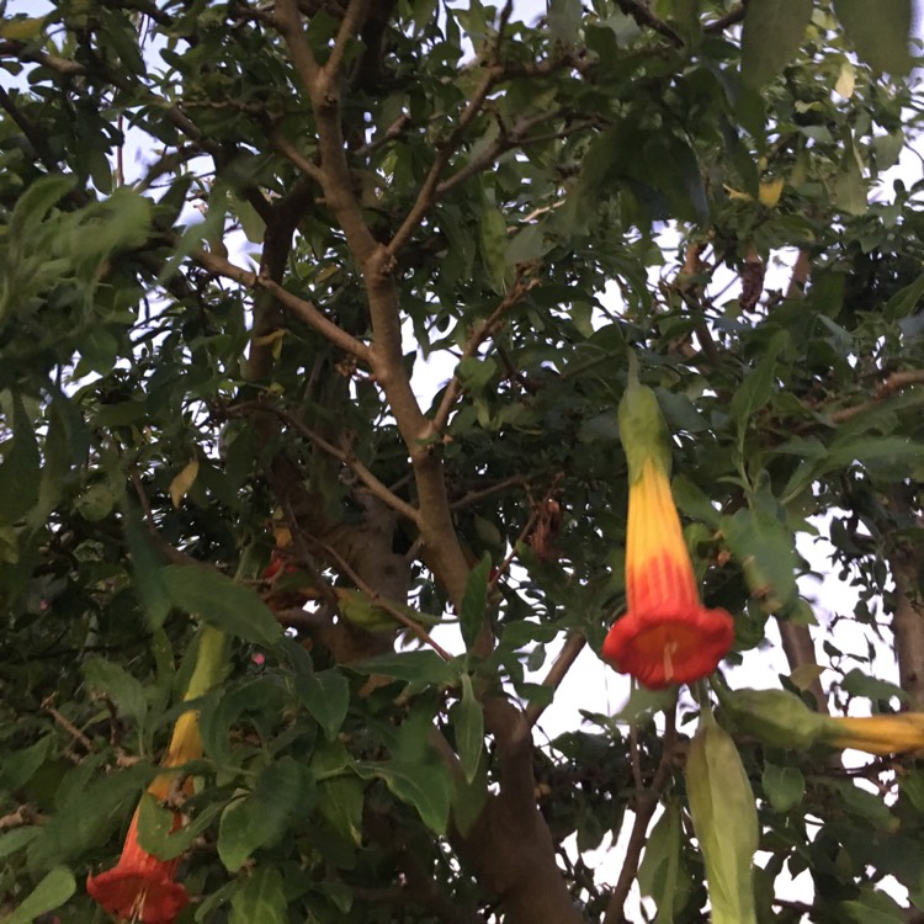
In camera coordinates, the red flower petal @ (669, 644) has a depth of 74.0 cm.
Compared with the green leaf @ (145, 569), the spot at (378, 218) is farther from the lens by 21.9 cm.
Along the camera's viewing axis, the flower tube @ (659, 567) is 73.9 cm out.
